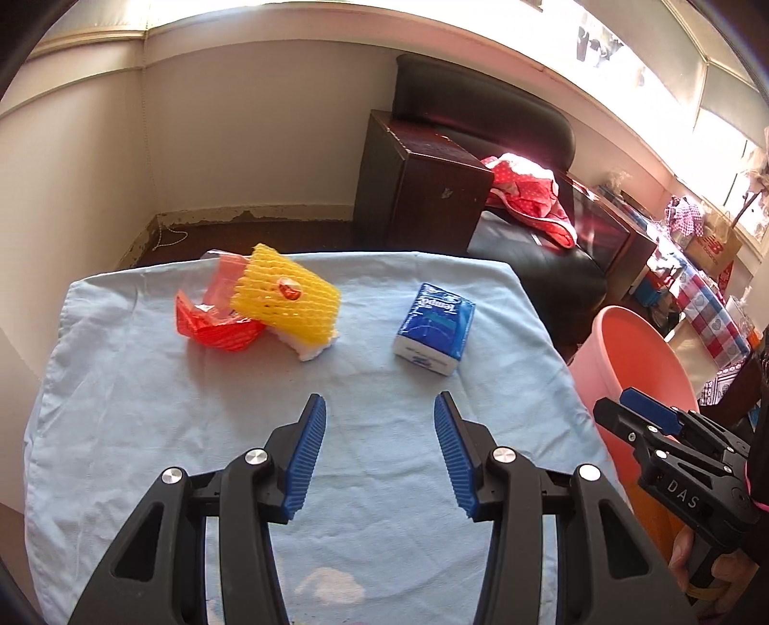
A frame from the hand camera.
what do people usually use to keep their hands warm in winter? gloves or mittens
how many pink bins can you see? just one
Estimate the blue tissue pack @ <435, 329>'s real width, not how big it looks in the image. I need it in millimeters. I'd estimate 52 millimeters.
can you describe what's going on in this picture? a black gripper with blue pads is reaching over a surface covered with a light blue cloth, where a few packaging items are lying. behind it there's a dark leather seat with a red and white fabric on it, and bright windows above. a second gripper held by a hand and a pink bin are on the right.
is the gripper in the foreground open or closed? it's open
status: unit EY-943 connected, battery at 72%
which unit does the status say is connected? the connected unit is EY-943.
